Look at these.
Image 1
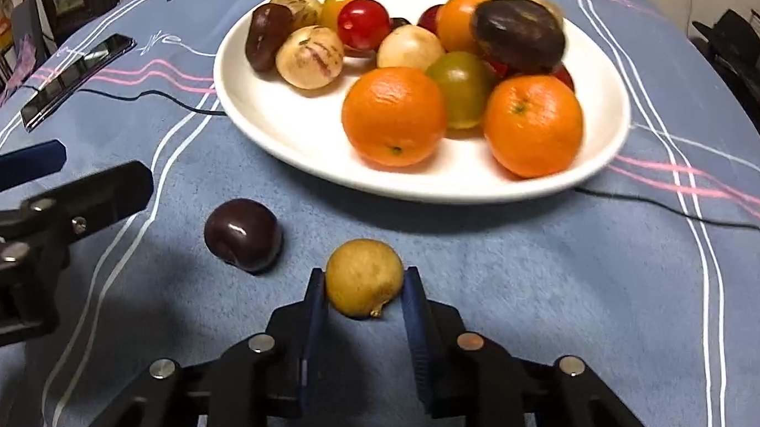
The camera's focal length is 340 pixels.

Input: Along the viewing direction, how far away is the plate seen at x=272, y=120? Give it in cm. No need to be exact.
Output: about 17 centimeters
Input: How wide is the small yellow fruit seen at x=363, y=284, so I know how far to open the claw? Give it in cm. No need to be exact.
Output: about 3 centimeters
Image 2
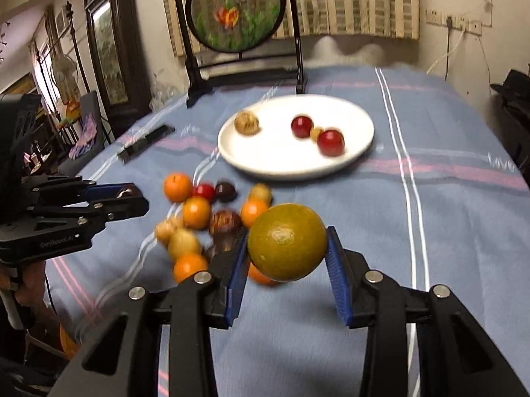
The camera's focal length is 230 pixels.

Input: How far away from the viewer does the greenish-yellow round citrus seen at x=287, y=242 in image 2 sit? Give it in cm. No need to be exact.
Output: about 9 centimeters
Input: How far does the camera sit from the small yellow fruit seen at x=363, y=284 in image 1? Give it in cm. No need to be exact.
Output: about 11 centimeters
